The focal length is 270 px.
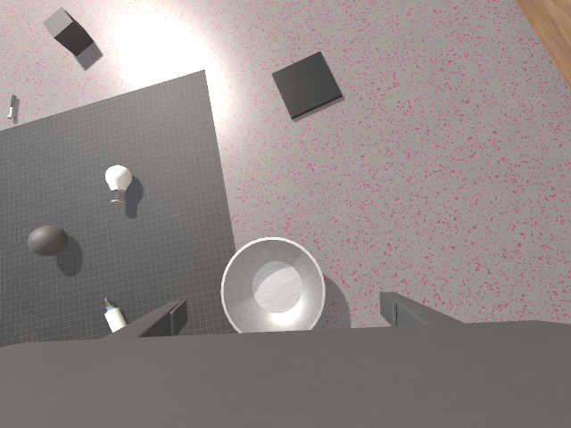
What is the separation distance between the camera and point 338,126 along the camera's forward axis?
1.189 feet

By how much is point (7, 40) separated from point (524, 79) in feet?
2.67

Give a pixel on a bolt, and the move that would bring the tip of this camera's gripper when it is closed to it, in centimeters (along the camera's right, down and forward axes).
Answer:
[12, 108], offset (-44.7, -22.1, 30.3)

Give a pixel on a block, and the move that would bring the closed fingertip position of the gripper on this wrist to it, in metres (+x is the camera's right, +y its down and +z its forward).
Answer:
[68, 31], offset (-0.334, -0.329, 0.277)

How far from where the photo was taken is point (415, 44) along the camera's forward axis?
14.38 inches

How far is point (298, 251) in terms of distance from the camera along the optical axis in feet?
1.04

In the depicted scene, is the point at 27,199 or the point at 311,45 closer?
the point at 311,45

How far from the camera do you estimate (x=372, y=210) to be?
1.109 feet

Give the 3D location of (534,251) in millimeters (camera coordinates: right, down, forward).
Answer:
(282, 42, 305)

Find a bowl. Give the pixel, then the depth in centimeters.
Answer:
(272, 287), 33.6 centimeters

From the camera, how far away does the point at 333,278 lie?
0.33 meters

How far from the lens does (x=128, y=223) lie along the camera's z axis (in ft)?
1.26

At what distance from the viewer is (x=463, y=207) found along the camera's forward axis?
323 millimetres

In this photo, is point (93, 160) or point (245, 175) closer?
point (245, 175)

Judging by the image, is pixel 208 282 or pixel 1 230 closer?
pixel 208 282

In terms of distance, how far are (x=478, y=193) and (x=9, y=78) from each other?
2.453 ft

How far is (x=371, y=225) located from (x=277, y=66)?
0.863ft

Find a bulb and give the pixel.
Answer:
[118, 182]

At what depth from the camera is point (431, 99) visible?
0.35 meters

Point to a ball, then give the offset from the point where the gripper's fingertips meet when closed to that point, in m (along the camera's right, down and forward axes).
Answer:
(48,241), offset (-0.313, -0.012, 0.218)

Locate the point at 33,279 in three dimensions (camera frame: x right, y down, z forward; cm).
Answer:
(-36.7, 9.5, 39.2)

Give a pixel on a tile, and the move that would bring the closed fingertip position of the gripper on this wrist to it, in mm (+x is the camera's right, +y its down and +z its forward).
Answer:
[306, 85], offset (30, -226, 234)

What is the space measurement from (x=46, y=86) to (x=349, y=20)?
495 millimetres
